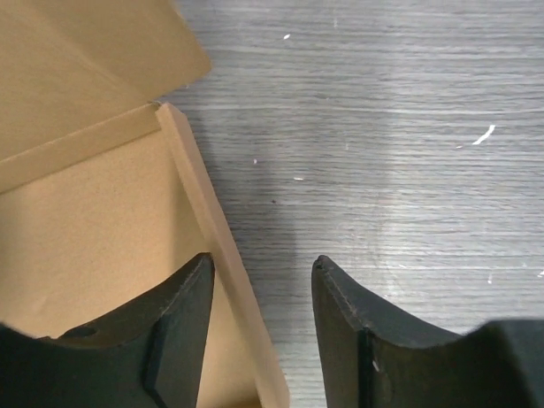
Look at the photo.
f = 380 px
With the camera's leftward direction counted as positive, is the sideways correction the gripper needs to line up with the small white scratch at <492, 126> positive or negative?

Negative

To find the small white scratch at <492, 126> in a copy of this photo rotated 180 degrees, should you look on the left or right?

Left

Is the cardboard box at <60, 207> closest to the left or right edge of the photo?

Left

